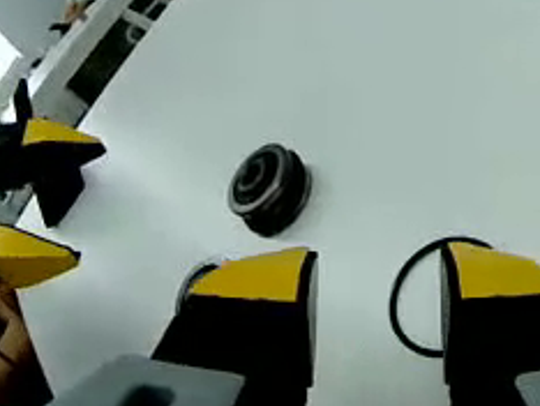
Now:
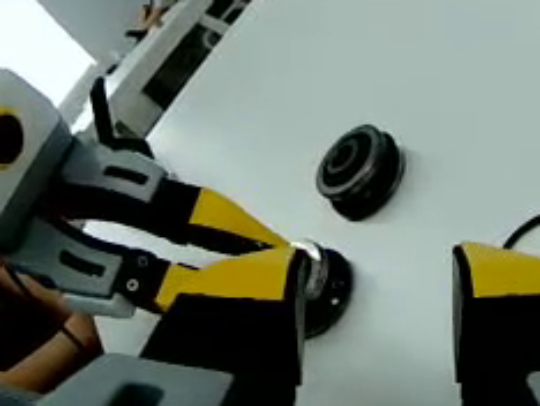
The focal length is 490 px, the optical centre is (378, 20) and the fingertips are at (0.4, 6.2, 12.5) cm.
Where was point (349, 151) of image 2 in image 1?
[257, 169]
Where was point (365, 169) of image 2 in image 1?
[273, 187]
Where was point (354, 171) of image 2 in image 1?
[262, 189]
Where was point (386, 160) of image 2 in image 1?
[293, 178]
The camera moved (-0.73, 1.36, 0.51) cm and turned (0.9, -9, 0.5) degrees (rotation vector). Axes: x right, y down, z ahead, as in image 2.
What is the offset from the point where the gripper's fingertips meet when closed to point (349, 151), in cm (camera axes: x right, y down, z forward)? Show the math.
In image 1: (257, 169)
Lens distortion: too large to triangulate
Depth by eye ≈ 22.5 cm
Right of the camera ≈ -1.4 cm
Down from the camera ≈ 6.2 cm
From the fingertips = (right, down, depth) − fingertips = (-1.4, 6.2, 22.5) − (0.4, 6.2, 12.5) = (-1.8, 0.0, 10.0) cm
Between the fingers? no
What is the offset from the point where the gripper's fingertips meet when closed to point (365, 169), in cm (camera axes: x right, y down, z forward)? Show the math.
In image 1: (273, 187)
Lens distortion: too large to triangulate
Depth by eye ≈ 20.6 cm
Right of the camera ≈ -0.6 cm
Down from the camera ≈ 6.5 cm
From the fingertips = (right, down, depth) − fingertips = (-0.6, 6.5, 20.6) − (0.4, 6.2, 12.5) = (-1.0, 0.3, 8.1) cm
Between the fingers? no
